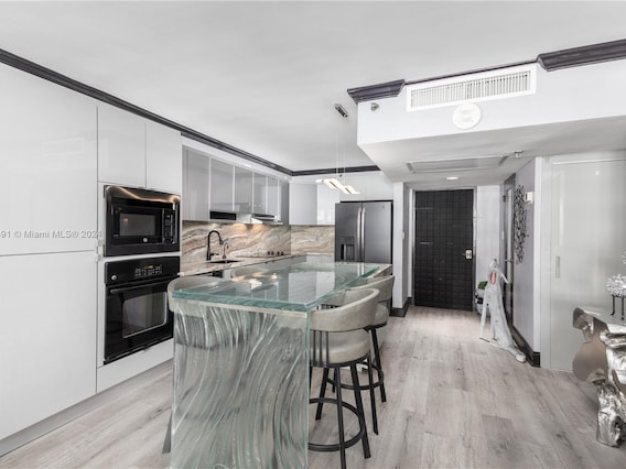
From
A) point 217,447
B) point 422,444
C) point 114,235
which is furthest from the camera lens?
point 114,235

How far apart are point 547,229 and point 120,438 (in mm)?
3889

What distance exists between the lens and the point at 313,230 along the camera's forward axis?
6273 millimetres

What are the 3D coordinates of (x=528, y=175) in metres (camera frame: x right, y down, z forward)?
(2.25, -0.62, 3.49)

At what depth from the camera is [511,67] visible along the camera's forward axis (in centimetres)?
222

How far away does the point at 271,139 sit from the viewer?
158 inches

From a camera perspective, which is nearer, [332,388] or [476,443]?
[476,443]

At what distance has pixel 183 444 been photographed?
1777 mm

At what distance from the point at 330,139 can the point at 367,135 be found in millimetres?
1350

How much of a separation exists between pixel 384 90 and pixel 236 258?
3.27 m

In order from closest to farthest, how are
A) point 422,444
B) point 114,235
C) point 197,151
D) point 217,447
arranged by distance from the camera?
point 217,447 → point 422,444 → point 114,235 → point 197,151

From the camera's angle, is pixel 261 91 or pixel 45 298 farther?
pixel 261 91

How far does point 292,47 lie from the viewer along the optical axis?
2.01m

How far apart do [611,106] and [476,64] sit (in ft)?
2.76

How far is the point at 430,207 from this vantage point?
582 cm

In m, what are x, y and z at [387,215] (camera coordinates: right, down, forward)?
(1.15, -0.30, 5.18)

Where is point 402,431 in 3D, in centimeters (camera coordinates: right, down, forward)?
(58, 128, 217)

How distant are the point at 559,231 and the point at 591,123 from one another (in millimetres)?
1310

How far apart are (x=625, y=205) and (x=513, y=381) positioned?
1832 millimetres

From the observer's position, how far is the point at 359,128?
2.69 meters

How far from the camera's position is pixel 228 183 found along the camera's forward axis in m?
4.27

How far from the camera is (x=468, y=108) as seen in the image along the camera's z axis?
236 cm

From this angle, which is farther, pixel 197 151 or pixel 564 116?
pixel 197 151
